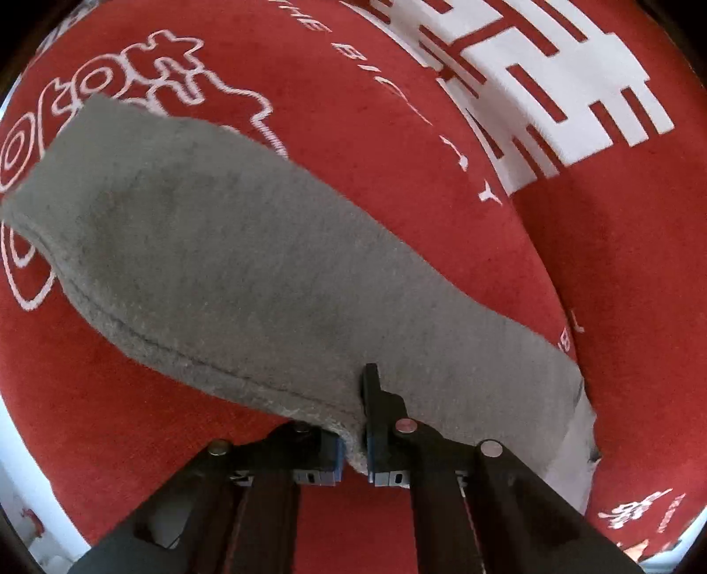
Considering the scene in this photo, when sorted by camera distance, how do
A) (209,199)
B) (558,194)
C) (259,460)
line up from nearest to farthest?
(259,460)
(209,199)
(558,194)

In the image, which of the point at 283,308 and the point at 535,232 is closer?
the point at 283,308

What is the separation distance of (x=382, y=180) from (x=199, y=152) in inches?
4.28

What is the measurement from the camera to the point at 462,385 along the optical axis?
154mm

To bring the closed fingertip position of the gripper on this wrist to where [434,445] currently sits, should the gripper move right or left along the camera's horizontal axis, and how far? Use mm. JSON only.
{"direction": "right", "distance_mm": 23}

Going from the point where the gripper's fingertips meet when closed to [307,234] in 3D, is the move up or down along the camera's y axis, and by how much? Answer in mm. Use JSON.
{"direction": "up", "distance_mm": 64}

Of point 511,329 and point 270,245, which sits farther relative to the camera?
point 511,329

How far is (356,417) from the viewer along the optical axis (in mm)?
86

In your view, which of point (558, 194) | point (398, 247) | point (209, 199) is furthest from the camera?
point (558, 194)

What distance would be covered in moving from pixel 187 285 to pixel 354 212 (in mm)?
88

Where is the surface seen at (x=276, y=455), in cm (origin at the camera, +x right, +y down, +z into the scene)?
(-2.2, 4.3, 6.5)

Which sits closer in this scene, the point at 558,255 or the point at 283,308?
the point at 283,308

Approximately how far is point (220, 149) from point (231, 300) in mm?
68

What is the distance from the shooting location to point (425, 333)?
14.7cm

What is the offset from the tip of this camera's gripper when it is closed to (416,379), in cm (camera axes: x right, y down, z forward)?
(3.2, 0.7, 0.5)

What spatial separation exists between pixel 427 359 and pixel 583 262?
309mm

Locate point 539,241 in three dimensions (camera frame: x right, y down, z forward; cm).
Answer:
(23.9, -7.5, 29.0)

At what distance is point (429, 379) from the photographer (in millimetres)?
141

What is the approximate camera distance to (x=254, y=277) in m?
0.099

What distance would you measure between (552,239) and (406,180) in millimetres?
248

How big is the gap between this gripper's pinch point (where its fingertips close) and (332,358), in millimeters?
26

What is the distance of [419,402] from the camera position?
13.3 cm

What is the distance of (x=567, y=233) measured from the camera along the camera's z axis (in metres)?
0.266

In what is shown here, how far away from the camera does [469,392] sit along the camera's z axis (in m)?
0.156

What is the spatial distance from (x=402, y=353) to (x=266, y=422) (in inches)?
2.90

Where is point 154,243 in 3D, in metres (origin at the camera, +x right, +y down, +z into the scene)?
(-0.072, -0.020, 0.077)

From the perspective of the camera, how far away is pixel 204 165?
91mm
